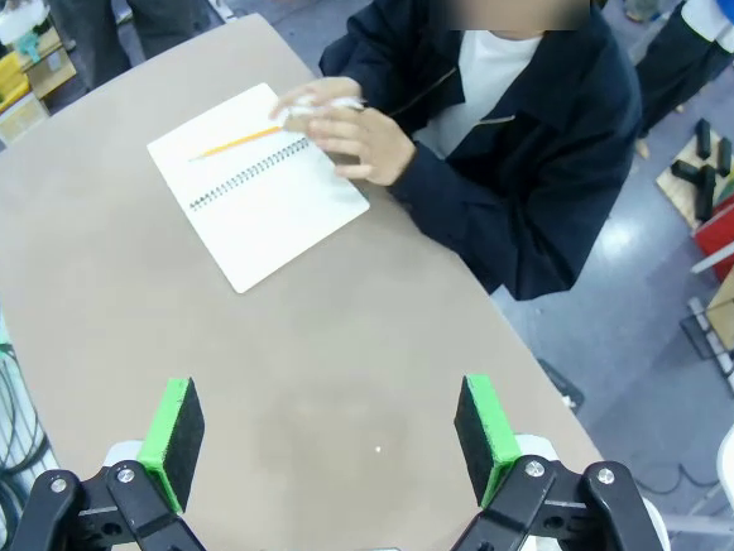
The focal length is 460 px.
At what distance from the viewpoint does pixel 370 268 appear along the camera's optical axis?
588 millimetres

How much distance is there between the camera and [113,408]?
49.6cm

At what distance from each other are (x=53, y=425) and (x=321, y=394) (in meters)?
0.36

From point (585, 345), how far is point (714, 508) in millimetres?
988

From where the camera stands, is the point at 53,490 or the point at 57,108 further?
the point at 57,108

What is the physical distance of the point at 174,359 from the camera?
52.6 cm

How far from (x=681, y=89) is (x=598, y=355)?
1071mm

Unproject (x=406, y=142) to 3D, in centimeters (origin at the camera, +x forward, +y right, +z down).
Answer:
(55.1, 4.8, -16.4)

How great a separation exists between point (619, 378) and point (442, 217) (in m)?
1.31

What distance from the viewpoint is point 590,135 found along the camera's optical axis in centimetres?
48.4

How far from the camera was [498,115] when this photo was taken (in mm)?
569

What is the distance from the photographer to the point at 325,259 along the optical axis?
1.924 ft

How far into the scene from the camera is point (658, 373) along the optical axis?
150.7 cm

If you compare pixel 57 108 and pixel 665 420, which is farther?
pixel 57 108

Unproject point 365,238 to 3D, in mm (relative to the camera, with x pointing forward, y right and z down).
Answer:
(602, -2, -49)

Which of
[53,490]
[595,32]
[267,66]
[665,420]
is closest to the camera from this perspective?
[53,490]

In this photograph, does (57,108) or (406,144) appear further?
(57,108)

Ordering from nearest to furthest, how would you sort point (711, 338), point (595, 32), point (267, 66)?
point (595, 32)
point (267, 66)
point (711, 338)

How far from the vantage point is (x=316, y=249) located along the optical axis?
1.936 feet

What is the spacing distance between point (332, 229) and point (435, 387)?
240 millimetres

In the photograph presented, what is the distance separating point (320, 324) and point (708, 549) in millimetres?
1962

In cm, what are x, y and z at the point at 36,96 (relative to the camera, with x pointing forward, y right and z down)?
(144.2, -136.0, -73.8)

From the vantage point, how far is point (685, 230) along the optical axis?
1.75 m
